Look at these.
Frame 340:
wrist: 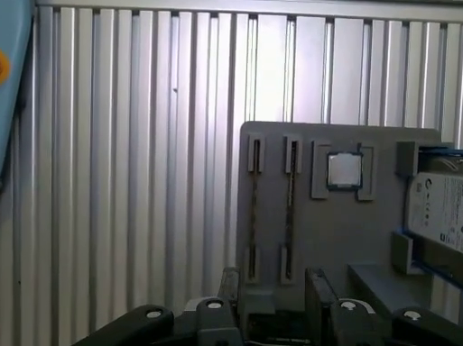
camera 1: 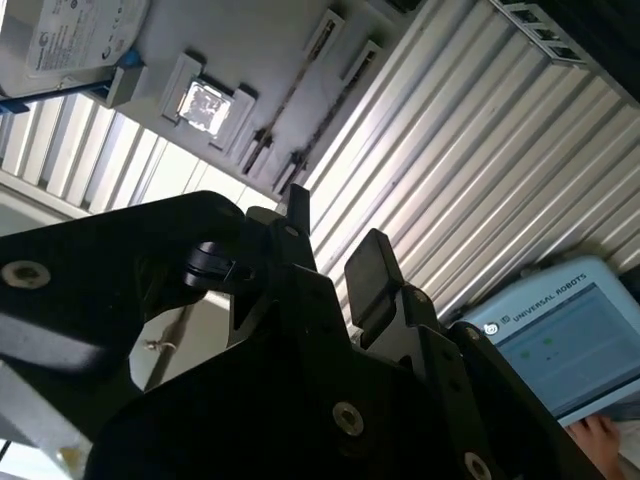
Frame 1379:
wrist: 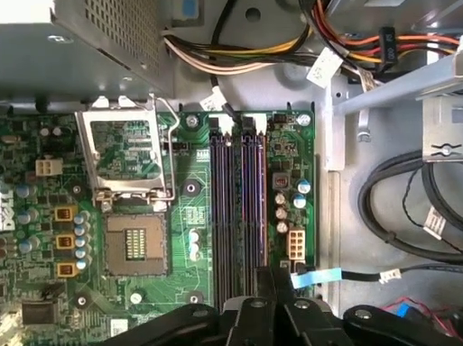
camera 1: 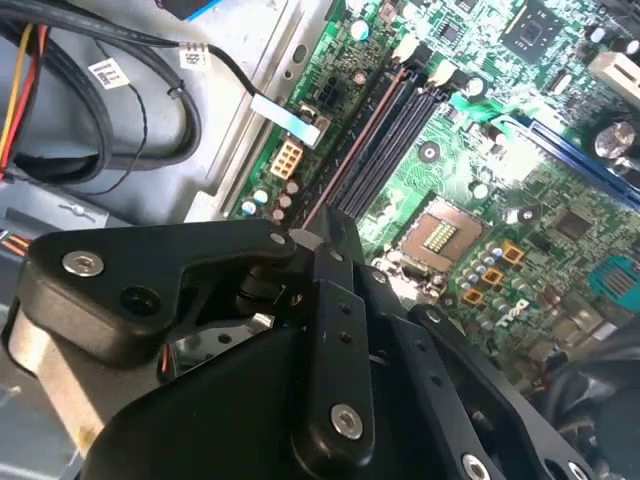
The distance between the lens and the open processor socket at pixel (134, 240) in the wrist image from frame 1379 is 9 inches.
